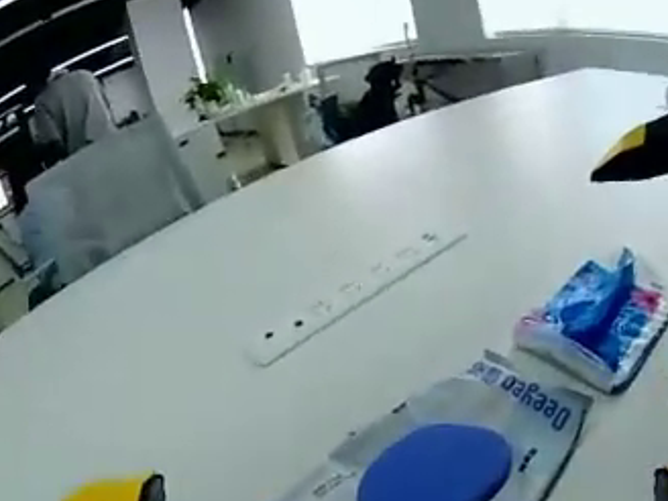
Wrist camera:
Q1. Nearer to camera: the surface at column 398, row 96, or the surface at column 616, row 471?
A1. the surface at column 616, row 471

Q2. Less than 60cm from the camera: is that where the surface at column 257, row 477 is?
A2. yep

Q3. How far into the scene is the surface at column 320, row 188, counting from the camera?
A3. 81.6cm

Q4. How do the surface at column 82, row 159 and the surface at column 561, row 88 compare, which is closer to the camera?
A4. the surface at column 82, row 159

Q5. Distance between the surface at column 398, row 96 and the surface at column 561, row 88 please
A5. 160.7cm

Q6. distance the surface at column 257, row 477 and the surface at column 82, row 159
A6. 104.5cm

